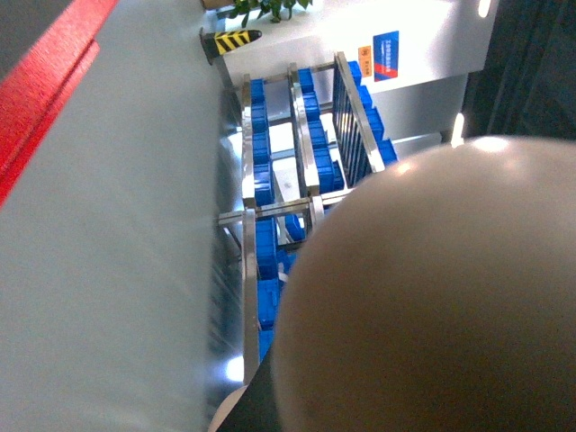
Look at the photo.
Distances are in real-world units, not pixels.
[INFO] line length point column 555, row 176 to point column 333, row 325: 5 cm
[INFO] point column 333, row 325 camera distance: 7 cm
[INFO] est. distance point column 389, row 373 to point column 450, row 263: 2 cm
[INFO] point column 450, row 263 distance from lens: 7 cm
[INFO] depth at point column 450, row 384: 6 cm
